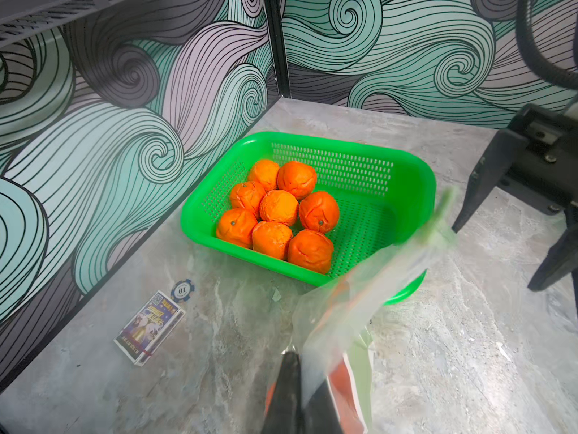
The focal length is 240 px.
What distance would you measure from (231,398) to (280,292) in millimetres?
148

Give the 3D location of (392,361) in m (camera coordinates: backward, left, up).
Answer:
(-0.319, -0.140, -0.183)

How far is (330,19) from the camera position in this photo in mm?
639

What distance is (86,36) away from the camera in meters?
0.388

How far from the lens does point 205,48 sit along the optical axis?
1.838ft

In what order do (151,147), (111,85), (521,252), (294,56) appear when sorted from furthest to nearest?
(294,56)
(151,147)
(111,85)
(521,252)

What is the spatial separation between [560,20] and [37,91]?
908mm

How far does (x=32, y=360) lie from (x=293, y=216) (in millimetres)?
490

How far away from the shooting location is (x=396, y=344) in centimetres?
33.0

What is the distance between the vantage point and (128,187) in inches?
19.64

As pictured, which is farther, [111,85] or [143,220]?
[143,220]

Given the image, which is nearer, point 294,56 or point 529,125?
point 529,125

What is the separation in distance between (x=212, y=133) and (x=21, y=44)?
345mm

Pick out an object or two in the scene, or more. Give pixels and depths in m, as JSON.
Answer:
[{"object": "poker chip", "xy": [182, 290], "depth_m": 0.433}]

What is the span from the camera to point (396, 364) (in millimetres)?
316

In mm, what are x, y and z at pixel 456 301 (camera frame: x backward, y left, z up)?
(-349, -250, -118)

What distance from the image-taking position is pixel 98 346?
39.8 cm

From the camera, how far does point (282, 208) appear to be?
425 millimetres
